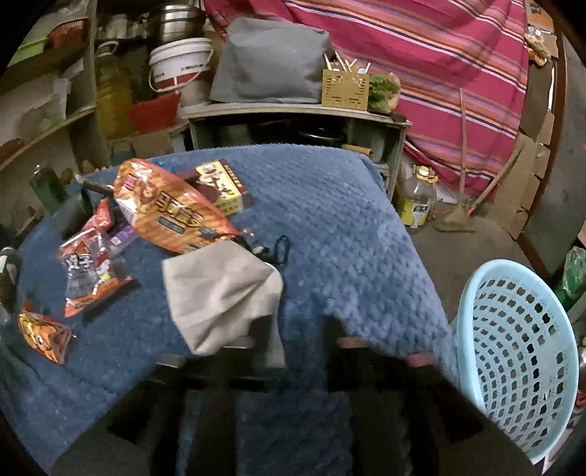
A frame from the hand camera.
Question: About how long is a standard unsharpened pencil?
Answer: A standard unsharpened pencil is about 19 centimetres long.

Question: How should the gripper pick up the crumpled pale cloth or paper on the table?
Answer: Pinch a raised fold gently and lift it slowly so it doesn't drag other things along.

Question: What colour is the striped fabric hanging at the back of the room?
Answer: Mostly pinkish red

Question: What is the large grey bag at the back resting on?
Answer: A wooden shelf or small table

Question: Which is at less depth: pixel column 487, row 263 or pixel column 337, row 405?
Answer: It's pixel column 337, row 405.

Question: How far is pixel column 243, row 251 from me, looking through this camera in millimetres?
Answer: 154 mm or so.

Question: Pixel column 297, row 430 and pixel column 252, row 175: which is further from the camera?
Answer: That's pixel column 252, row 175.

